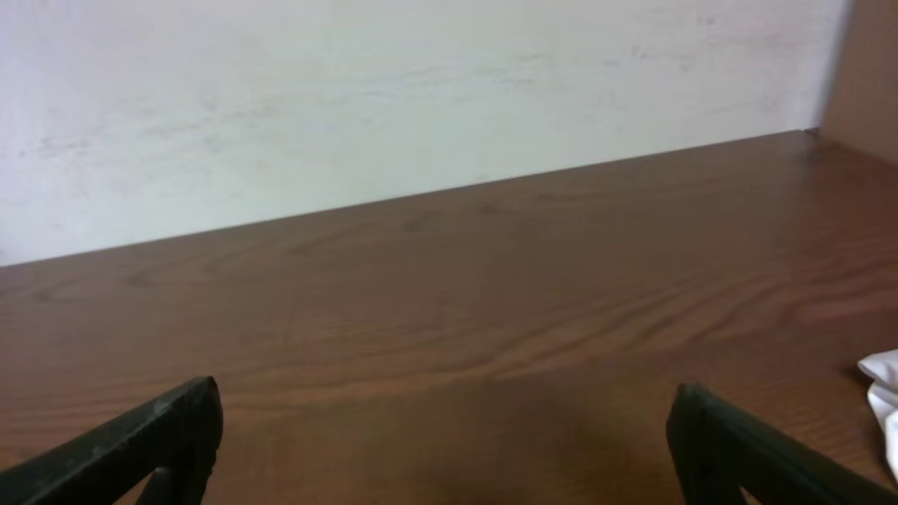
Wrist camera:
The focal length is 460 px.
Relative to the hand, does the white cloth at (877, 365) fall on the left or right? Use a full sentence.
To reach the white cloth, the hand has to go right.
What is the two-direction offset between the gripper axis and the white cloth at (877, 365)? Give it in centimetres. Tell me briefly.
The gripper should go 24.9 centimeters right and 9.8 centimeters down.
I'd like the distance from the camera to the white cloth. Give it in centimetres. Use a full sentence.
In camera coordinates, the white cloth has a depth of 26.1 centimeters.
